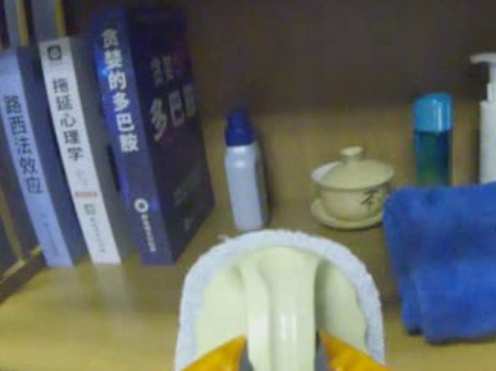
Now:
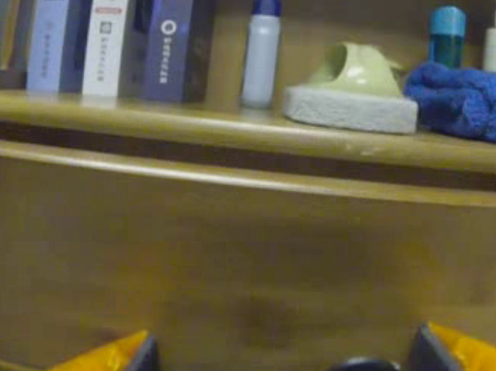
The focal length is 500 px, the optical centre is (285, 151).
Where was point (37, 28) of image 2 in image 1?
[34, 218]
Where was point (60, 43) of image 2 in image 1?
[58, 229]
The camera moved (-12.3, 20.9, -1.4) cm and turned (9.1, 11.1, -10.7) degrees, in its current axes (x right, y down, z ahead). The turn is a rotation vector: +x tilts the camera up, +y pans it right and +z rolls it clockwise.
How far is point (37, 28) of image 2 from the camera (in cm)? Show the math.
Same point in image 1: (34, 218)
Lens distortion: too large to triangulate
Depth by eye ≈ 39.1 cm
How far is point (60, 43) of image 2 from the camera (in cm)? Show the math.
Same point in image 1: (58, 229)
Lens distortion: too large to triangulate
Depth by eye ≈ 39.4 cm
